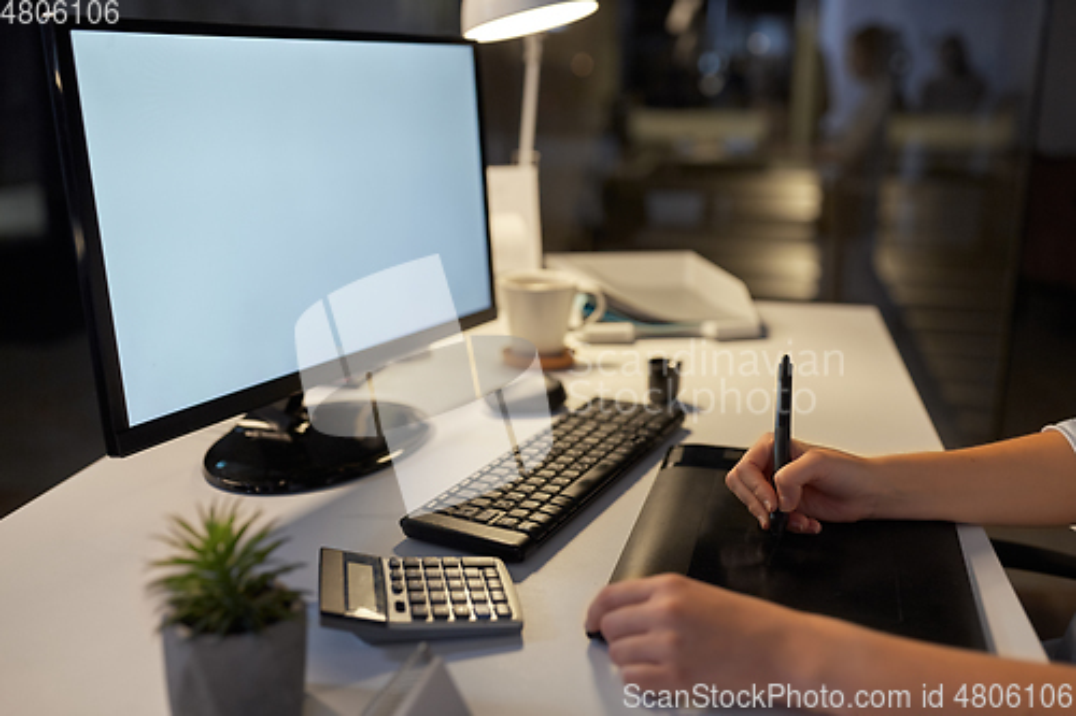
Length of the monitor stand in cm? A rough figure will do. -> 22 cm
What would a ruler say the stylus pen is, lengthwise in cm? A rough figure will do. -> 16 cm
I need the length of the calculator. I need it in cm. A rough figure will do. -> 15 cm
Which of the black keyboard and the calculator is the camera farther from? -> The black keyboard
